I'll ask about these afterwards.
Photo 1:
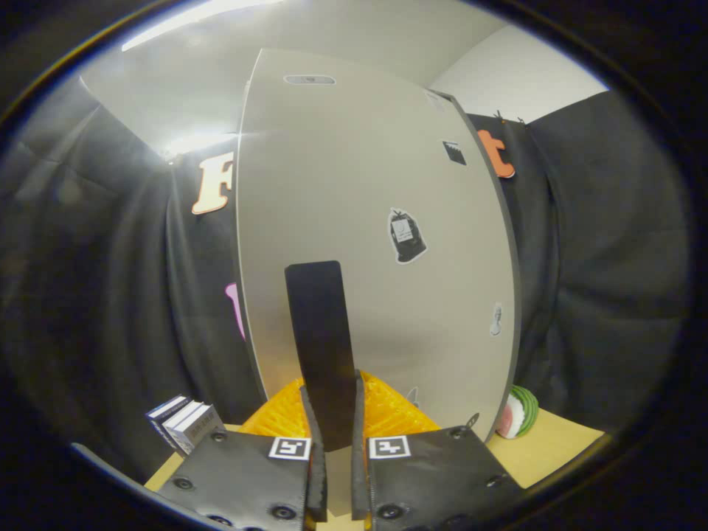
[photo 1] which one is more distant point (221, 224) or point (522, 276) It would be point (221, 224).
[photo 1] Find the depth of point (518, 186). I'd estimate 67.6cm.
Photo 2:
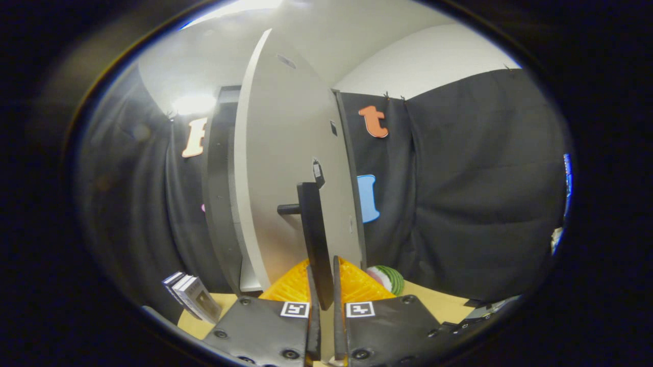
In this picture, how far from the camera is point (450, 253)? The camera is 25.1cm from point (450, 253).
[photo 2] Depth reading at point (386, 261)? Looks like 31.3cm.
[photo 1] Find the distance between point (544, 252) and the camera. Maybe 66.2cm.
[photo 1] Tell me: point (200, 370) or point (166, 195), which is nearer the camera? The nearer one is point (200, 370).
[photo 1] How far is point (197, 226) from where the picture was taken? 75.7cm, roughly.
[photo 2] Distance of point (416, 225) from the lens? 32.5cm, roughly.
